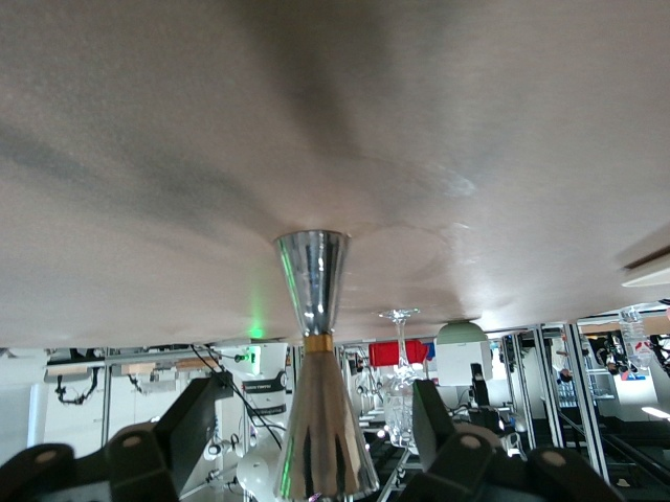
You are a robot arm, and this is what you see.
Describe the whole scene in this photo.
The view is upside down, with a pale tabletop filling the upper part and a cluttered lab with metal frames and cables below it. A shiny double-ended metal jigger stands on the table between two black gripper fingers. A clear stemmed glass and a pale green rounded object are farther back.
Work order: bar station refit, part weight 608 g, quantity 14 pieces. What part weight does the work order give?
608 g
Fingertips to the jigger near (x=314, y=346), what's the distance? No need to be exact.
Something like 4 cm.
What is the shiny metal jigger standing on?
The jigger is standing on the pale tabletop.
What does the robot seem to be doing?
It seems to be reaching to grasp the metal jigger.
